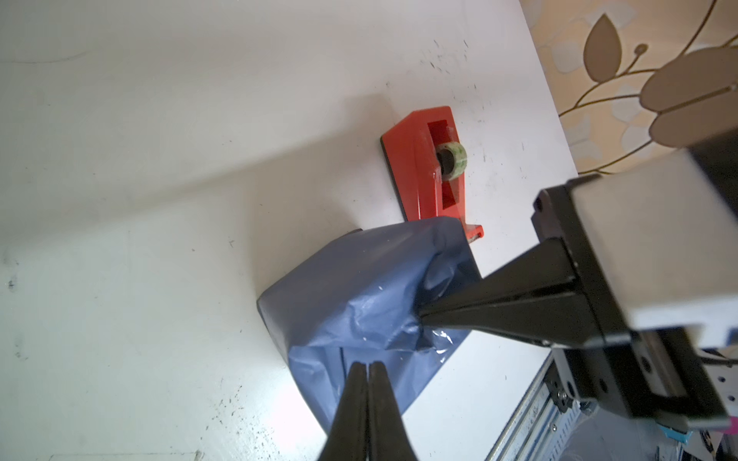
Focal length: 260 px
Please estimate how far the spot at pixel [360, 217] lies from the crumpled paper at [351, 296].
6.3 in.
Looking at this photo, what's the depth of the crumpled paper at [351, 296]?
5.5 in.
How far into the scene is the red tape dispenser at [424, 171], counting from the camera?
10.9 in.
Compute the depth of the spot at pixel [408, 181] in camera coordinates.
11.6 in.
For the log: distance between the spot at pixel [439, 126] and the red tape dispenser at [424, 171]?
2.1 in.
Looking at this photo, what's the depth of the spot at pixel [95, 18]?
7.8 in.
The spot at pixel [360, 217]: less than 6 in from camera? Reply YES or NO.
NO.
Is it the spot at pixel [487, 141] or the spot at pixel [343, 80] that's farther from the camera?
The spot at pixel [487, 141].
